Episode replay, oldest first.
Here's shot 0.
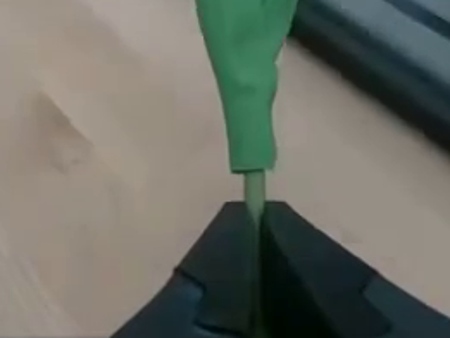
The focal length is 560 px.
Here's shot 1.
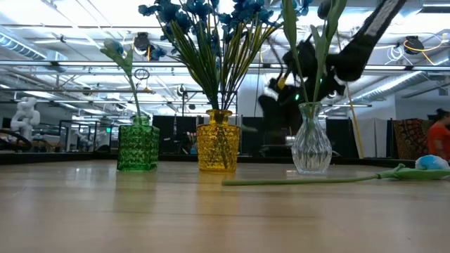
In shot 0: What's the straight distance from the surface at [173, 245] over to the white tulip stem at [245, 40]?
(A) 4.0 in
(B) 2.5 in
A

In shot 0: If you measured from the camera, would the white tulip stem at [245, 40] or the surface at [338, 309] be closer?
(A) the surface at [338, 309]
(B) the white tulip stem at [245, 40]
A

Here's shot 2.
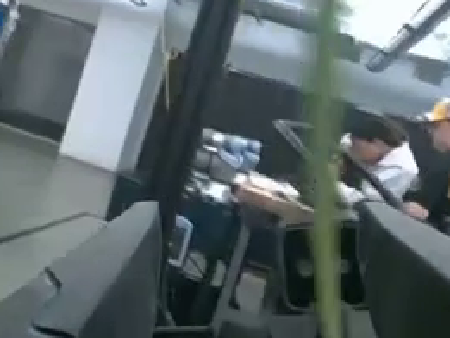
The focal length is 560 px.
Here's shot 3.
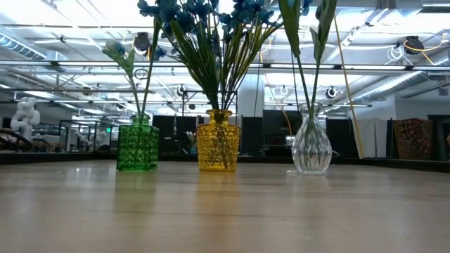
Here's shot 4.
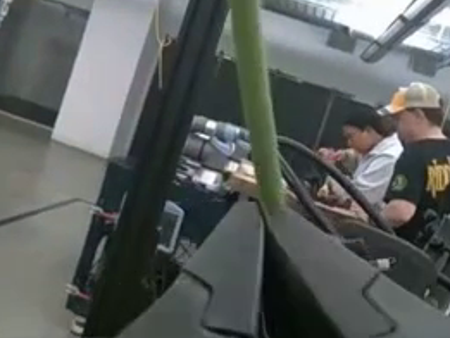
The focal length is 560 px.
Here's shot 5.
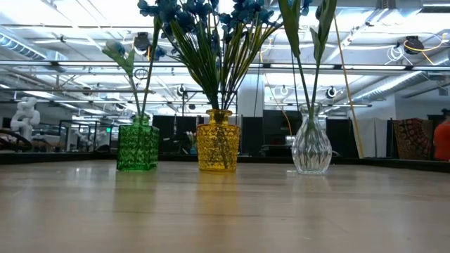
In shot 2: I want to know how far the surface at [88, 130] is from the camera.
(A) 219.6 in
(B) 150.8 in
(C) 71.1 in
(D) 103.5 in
A

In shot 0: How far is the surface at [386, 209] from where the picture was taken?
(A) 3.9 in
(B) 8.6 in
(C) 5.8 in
B

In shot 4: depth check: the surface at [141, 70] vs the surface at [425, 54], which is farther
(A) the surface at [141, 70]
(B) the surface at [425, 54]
A

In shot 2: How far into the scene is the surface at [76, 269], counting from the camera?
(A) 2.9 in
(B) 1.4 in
A

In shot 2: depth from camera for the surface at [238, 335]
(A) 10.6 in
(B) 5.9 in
A

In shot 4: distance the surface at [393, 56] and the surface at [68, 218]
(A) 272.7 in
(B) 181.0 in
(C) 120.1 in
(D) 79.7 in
C

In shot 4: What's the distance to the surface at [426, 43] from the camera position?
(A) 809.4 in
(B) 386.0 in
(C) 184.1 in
C

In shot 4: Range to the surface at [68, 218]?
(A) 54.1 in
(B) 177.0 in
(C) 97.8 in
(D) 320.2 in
B

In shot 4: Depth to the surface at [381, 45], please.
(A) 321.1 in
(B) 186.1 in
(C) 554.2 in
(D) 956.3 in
B

